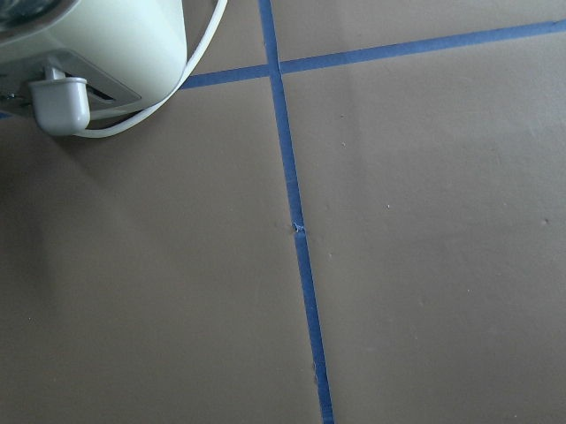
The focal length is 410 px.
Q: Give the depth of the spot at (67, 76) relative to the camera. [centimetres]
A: About 21.6 centimetres
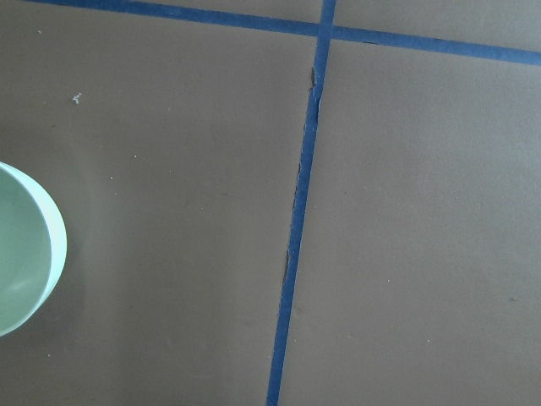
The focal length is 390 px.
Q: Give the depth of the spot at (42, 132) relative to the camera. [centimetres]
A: About 31.8 centimetres
